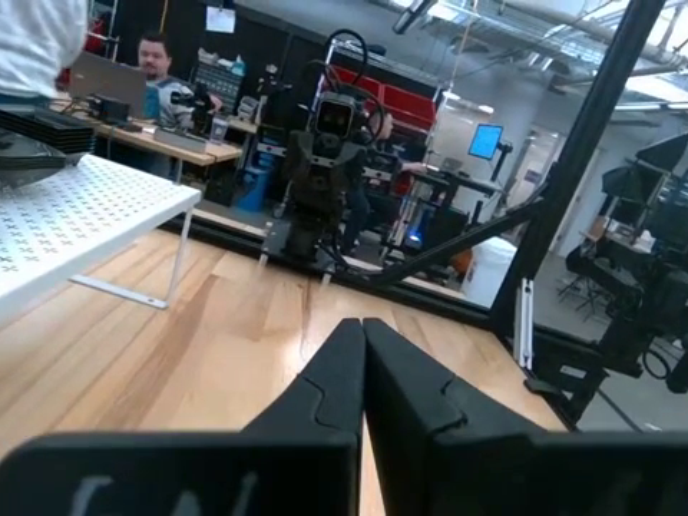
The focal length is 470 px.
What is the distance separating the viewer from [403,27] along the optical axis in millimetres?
3635

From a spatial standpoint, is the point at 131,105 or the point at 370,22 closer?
the point at 131,105

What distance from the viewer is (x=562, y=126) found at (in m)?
3.915

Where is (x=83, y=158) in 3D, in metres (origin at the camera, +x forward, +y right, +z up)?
(0.464, -0.268, 0.103)

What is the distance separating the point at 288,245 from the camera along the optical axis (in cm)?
78.8

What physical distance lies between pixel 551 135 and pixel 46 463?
433.3cm

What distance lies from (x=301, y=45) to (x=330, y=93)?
303.6 centimetres

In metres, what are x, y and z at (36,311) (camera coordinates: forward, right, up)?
(0.429, -0.296, -0.052)

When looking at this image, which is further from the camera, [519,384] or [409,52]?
[409,52]

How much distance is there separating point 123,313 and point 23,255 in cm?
25.9

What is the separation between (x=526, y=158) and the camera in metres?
3.910

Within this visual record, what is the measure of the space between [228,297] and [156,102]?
2.196 m

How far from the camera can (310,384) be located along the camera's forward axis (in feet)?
0.235

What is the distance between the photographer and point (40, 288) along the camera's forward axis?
22.3 cm

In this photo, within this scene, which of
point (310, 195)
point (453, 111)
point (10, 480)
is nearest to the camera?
point (10, 480)

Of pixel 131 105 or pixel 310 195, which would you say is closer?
pixel 310 195

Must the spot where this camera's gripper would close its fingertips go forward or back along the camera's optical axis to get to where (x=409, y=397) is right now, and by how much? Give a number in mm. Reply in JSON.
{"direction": "back", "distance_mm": 42}

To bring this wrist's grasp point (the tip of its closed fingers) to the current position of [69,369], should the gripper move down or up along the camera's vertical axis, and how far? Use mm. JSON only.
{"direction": "down", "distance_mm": 72}

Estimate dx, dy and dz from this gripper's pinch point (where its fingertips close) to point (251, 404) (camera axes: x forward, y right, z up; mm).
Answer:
(301, -88, -111)

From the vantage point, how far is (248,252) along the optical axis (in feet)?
2.568

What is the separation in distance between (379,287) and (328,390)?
0.747m

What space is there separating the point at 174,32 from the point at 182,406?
3.390m

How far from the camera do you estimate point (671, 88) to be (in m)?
3.844

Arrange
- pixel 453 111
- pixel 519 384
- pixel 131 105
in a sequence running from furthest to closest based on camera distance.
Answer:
pixel 453 111 > pixel 131 105 > pixel 519 384

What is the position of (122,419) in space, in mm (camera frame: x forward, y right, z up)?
(341, -168, -122)

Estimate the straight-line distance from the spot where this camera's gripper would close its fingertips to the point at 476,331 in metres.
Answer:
0.744

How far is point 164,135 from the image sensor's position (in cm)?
203.8
